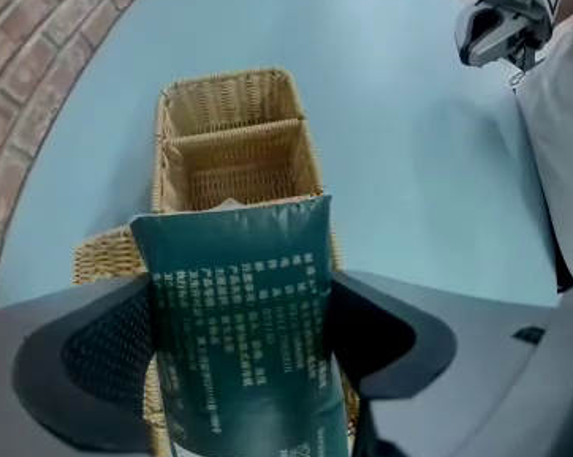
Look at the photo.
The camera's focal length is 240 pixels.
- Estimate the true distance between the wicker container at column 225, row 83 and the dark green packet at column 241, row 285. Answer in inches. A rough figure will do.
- approximately 7in
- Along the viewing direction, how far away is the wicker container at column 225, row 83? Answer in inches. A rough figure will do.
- approximately 7in
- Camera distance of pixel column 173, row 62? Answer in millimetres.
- approximately 278mm
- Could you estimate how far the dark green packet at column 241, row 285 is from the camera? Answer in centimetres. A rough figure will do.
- approximately 10cm
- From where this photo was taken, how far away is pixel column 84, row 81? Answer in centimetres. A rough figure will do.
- approximately 26cm
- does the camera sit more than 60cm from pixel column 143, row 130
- nope
